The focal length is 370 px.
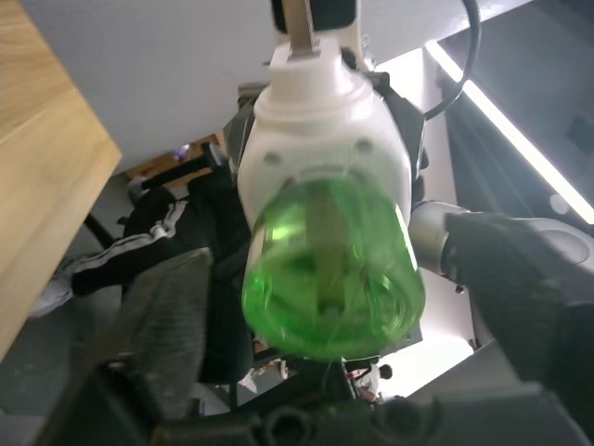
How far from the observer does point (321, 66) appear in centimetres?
10.4

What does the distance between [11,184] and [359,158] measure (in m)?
0.270

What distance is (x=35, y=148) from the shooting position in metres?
0.295

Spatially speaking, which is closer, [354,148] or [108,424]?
[108,424]

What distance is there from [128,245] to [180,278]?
88.7cm

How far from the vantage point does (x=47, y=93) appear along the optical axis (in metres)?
0.338

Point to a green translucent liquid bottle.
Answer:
(329, 280)

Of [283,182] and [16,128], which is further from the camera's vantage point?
[16,128]

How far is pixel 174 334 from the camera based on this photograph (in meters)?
0.077

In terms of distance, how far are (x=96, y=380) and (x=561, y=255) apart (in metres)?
0.093

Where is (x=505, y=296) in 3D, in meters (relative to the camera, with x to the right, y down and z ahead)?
(0.045, 0.016, 0.080)

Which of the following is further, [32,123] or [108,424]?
[32,123]

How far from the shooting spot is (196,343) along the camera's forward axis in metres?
0.087

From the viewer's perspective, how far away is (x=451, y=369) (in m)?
0.256

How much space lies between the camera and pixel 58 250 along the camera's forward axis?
0.294 meters

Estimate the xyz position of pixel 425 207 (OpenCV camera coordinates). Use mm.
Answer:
(123, -16, 357)

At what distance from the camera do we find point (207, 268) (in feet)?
0.340
